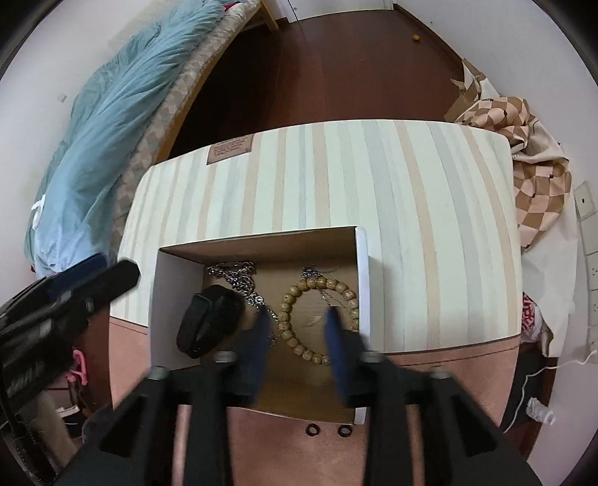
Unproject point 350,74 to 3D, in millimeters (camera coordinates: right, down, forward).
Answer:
(255, -864, 843)

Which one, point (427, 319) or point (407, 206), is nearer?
point (427, 319)

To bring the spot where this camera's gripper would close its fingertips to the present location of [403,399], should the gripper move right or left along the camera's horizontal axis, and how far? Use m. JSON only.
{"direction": "right", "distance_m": 0.032}

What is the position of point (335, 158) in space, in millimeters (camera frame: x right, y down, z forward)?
(40, -102, 229)

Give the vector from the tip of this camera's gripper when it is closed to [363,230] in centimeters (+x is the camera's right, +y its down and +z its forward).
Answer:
(3.7, -5.0, 0.1)

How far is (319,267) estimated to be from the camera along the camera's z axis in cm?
20.3

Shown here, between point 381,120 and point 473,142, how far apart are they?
114 mm

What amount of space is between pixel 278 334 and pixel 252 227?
0.368ft

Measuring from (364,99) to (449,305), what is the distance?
0.940 metres

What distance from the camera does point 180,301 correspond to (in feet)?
0.667

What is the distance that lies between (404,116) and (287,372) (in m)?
0.928

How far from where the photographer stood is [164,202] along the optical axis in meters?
0.307

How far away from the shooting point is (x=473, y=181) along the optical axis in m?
0.175

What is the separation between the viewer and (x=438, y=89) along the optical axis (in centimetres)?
68.4

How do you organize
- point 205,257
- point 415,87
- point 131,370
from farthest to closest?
point 415,87
point 131,370
point 205,257

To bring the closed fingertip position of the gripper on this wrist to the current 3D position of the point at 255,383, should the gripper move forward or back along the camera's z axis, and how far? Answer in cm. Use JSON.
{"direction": "back", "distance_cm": 6.2}

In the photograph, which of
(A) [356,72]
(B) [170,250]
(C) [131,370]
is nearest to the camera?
(B) [170,250]

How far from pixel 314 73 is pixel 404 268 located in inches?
46.98

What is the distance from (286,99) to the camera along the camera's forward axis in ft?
2.987

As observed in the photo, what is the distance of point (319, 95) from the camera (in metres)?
0.856

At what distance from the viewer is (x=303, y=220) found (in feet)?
0.732

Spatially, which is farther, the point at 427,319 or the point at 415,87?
the point at 415,87

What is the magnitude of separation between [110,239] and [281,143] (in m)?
0.381

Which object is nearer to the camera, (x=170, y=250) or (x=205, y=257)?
(x=170, y=250)

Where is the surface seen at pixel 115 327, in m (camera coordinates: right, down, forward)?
(-0.312, 0.127, 0.290)

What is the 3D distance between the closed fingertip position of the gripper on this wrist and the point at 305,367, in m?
0.086

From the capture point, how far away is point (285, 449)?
170 millimetres
